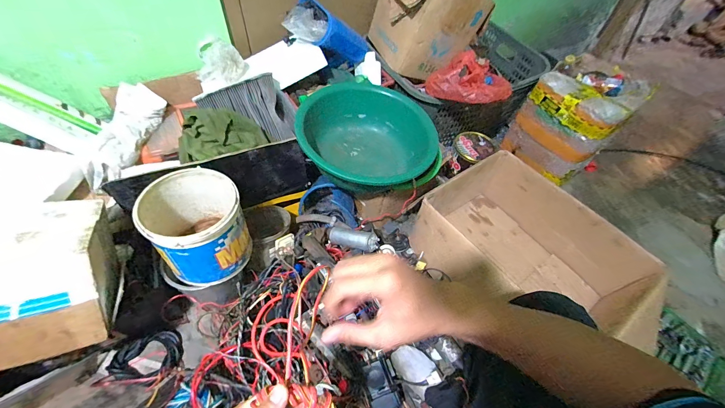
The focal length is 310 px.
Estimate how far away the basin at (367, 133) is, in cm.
85.0
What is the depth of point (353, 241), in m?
0.83
